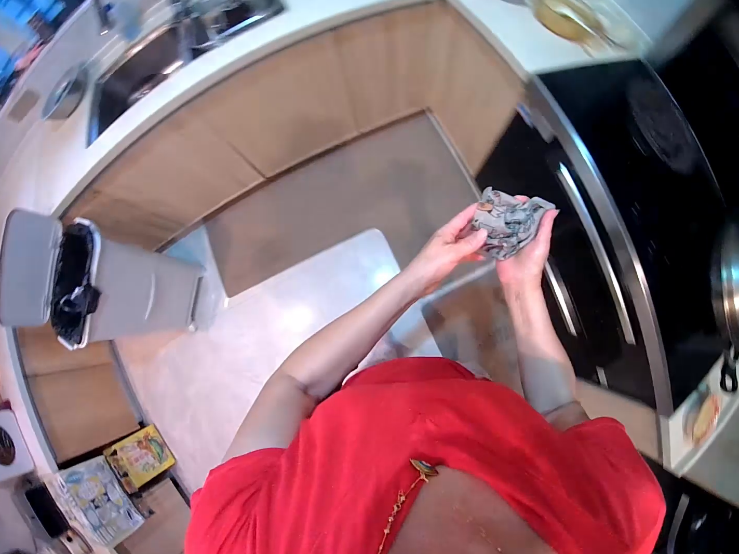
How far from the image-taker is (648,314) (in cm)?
47.4

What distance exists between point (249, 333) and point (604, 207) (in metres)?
1.35

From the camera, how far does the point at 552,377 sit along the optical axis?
359 mm

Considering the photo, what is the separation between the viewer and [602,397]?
69.2cm

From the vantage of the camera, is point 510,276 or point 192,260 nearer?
point 510,276

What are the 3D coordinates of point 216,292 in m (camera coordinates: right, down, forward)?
(-0.717, 0.075, 1.374)

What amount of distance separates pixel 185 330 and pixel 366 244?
3.249ft

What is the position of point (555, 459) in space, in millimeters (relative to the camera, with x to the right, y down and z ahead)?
(140, 141, 183)

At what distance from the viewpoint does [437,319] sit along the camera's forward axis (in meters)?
1.26

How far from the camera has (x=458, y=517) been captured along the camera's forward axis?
0.512ft

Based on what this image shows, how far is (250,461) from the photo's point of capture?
0.708 ft

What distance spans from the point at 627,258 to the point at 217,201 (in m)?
1.42

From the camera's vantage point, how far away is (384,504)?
0.17 meters

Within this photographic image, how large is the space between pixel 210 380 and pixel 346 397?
4.537ft

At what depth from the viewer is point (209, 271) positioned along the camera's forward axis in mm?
1351

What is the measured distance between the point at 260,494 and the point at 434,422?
0.491ft

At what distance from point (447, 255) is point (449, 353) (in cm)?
97.7

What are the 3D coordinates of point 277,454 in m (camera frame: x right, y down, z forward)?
(-0.077, 0.146, 0.225)

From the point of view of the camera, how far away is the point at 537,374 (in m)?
0.37
